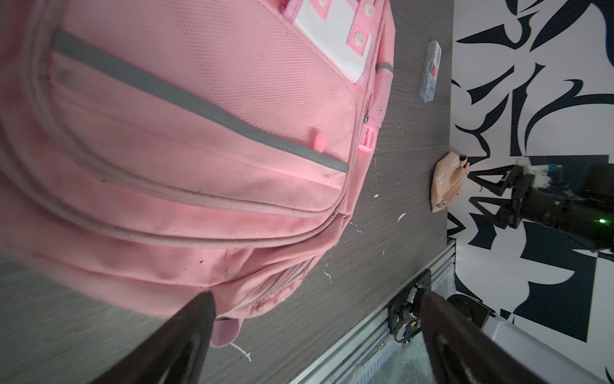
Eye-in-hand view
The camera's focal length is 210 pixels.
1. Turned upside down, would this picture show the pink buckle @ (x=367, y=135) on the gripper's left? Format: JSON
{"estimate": "yes"}
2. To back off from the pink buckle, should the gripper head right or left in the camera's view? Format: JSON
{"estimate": "left"}
